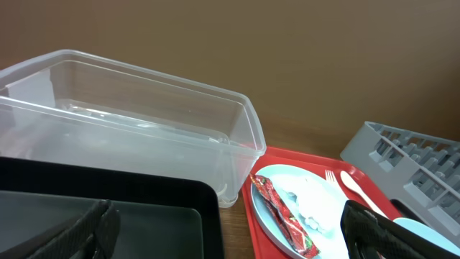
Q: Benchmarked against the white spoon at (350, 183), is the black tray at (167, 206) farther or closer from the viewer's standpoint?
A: Closer
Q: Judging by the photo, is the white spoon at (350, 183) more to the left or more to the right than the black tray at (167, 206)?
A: Right
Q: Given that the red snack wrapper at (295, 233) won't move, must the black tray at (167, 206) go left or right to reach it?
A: Right
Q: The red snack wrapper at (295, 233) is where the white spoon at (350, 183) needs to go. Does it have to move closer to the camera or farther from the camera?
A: Closer
